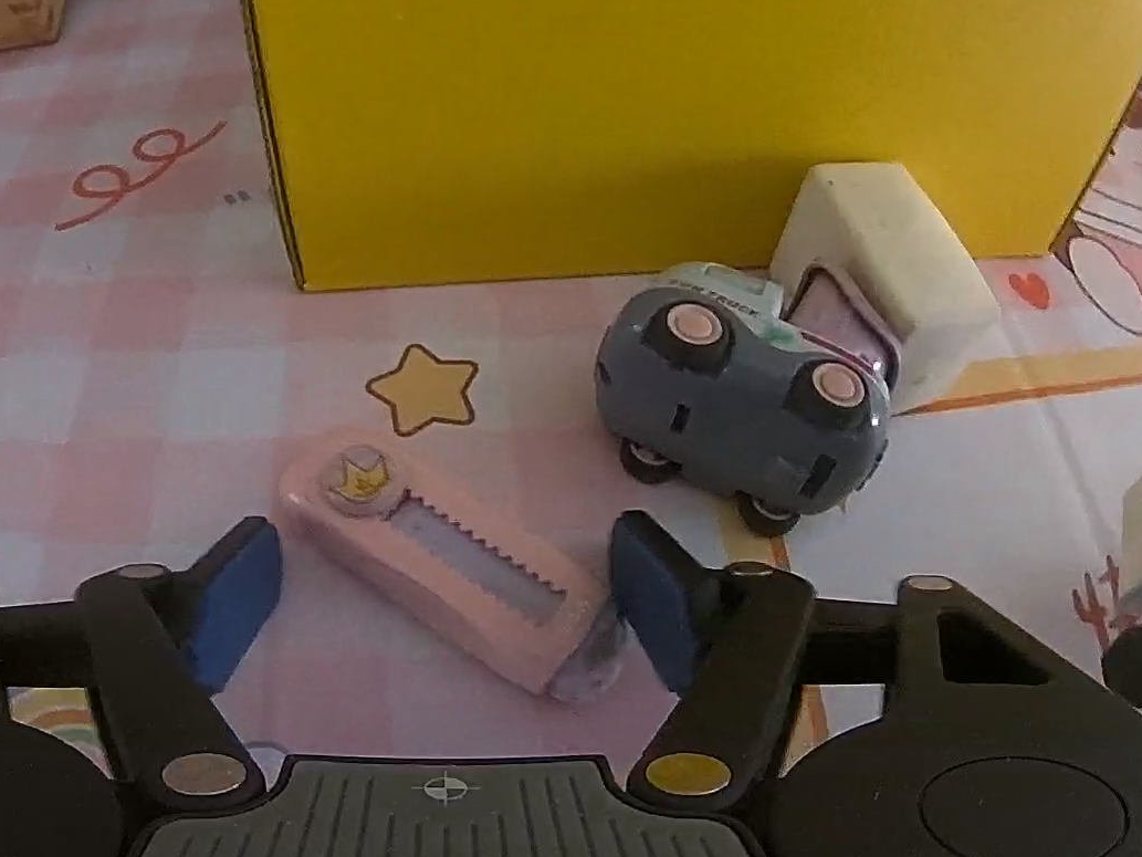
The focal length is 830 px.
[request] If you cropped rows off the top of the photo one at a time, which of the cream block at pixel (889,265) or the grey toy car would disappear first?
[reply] The cream block.
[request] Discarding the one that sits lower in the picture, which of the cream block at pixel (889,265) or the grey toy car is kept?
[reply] The cream block.
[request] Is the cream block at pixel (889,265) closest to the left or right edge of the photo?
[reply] Right.
